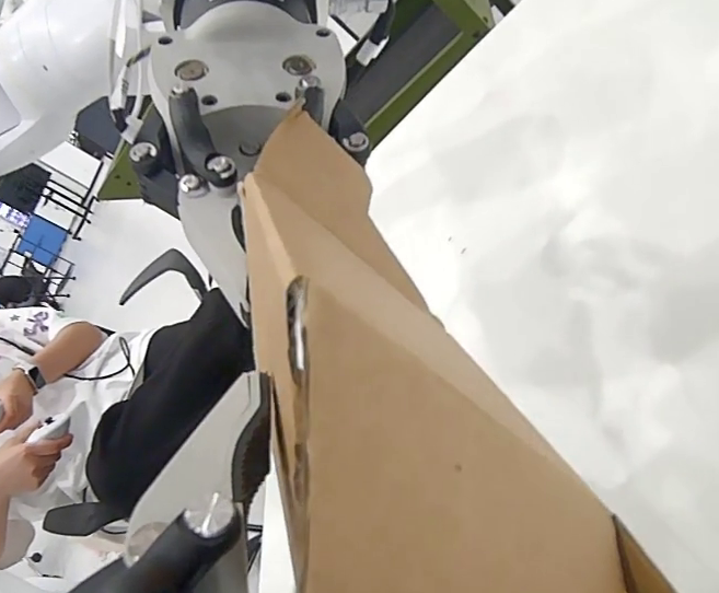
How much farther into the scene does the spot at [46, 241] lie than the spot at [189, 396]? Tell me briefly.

Around 420.1 centimetres, I think.

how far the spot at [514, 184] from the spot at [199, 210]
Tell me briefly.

approx 27.9 centimetres

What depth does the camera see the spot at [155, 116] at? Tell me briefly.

I'd estimate 18.6 centimetres.

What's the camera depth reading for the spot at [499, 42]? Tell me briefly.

The depth is 49.1 centimetres.

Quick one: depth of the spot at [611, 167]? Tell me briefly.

33.7 centimetres.

